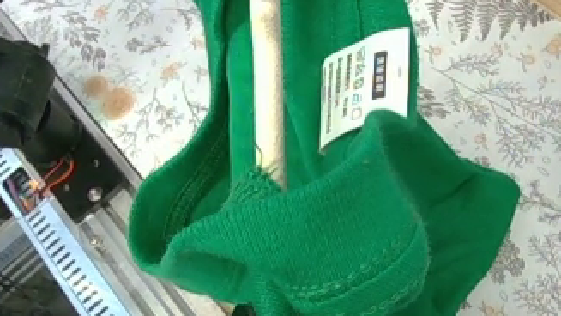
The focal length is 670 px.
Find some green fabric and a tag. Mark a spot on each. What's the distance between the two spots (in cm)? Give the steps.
Green fabric: pixel (385, 227), depth ≈ 12.5 cm
Tag: pixel (366, 76), depth ≈ 17.5 cm
Difference across the image ≈ 3.9 cm
Depth difference = 17.5 − 12.5 = 5.0 cm
Distance = √(difference across the image² + depth difference²) = √(3.9² + 5.0²) = 6.3 cm
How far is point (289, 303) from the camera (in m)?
0.12
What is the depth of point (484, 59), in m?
0.66
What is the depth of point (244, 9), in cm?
17.3
